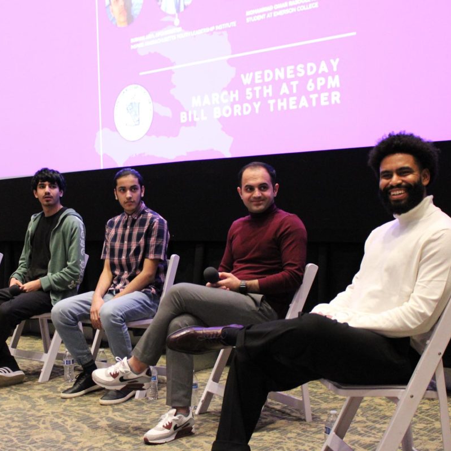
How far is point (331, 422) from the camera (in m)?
2.096
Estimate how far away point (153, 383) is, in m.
3.121
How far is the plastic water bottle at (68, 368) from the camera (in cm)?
350.8
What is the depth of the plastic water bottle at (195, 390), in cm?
280.3
